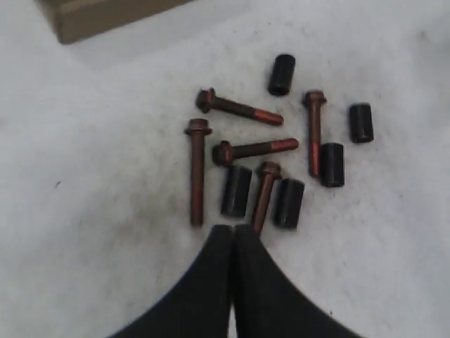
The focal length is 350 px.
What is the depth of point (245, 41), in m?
0.282
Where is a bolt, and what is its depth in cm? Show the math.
Location: (264, 198)
Edge pixels: (262, 228), (270, 161)
Size in pixels = sqrt((270 - 262)^2 + (228 - 161)^2) = 67 px
Actual size ≈ 4.7 cm
Distance = focal length * actual size / size in pixels = 350 * 4.7 / 67 = 24.6 cm
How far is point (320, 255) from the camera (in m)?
0.259
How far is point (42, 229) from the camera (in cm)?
19.7
